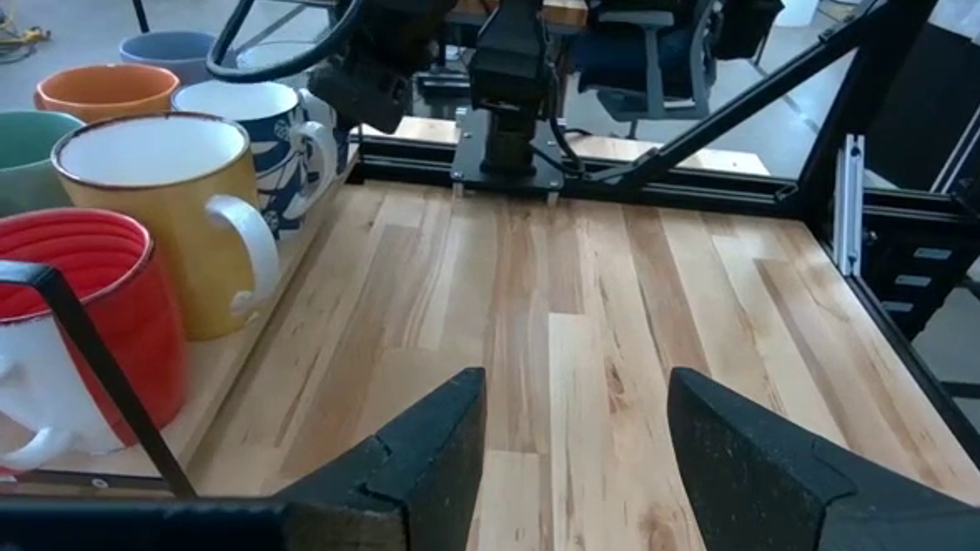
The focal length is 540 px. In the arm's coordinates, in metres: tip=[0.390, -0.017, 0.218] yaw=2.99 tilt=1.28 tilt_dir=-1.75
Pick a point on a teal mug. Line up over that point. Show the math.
Teal mug: pixel (30, 129)
Where the gripper would land: below the picture
Gap right in the picture ≈ -0.340 m
Gap up in the picture ≈ 0.271 m
Picture right, in the arm's axes = (cos(yaw), sin(yaw)) = (cos(2.99), sin(2.99)) = (-0.989, 0.151)
Picture up, in the arm's axes = (-sin(yaw), cos(yaw)) = (-0.151, -0.989)
Move = gap right · picture right + gap up · picture up = -0.340 · (-0.989, 0.151) + 0.271 · (-0.151, -0.989) = (0.295, -0.319) m
Target = tip + move = (0.390, -0.017) + (0.295, -0.319) = (0.685, -0.336) m
Length of the move = √(0.295² + (-0.319)²) = 0.434 m
Lined up to begin with (within 0.02 m)? 0.434 ≥ 0.02, so no
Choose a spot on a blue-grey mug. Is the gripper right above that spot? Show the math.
Blue-grey mug: pixel (260, 105)
Where the gripper would land: below the picture
Gap right in the picture ≈ -0.203 m
Gap up in the picture ≈ 0.308 m
Picture right, in the arm's axes = (cos(yaw), sin(yaw)) = (cos(2.99), sin(2.99)) = (-0.989, 0.151)
Picture up, in the arm's axes = (-sin(yaw), cos(yaw)) = (-0.151, -0.989)
Move = gap right · picture right + gap up · picture up = -0.203 · (-0.989, 0.151) + 0.308 · (-0.151, -0.989) = (0.154, -0.335) m
Target = tip + move = (0.390, -0.017) + (0.154, -0.335) = (0.544, -0.352) m
Length of the move = √(0.154² + (-0.335)²) = 0.369 m
Lined up (within 0.02 m)? 0.369 ≥ 0.02, so no
